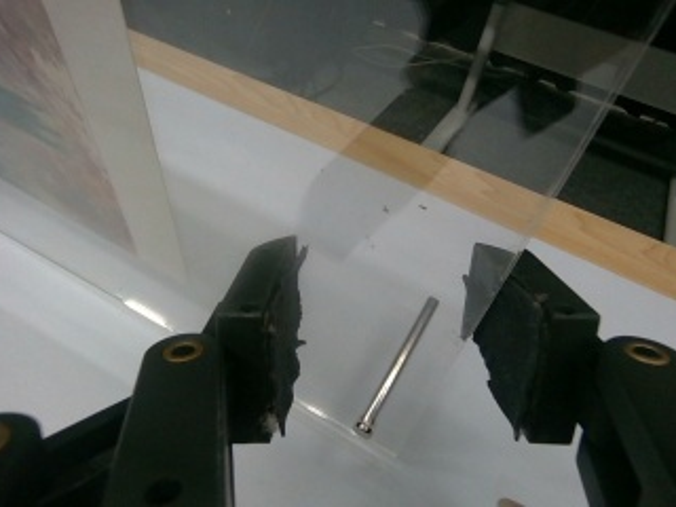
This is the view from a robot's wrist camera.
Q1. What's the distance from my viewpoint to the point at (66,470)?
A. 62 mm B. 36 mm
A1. A

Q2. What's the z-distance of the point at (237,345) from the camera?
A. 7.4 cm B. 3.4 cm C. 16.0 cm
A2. A

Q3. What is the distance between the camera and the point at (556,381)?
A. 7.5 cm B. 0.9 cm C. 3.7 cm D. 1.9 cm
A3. A

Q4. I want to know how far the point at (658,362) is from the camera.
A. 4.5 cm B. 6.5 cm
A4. B

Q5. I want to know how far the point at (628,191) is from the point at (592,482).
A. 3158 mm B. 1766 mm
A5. B

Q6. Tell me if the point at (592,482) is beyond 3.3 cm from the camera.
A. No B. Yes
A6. B

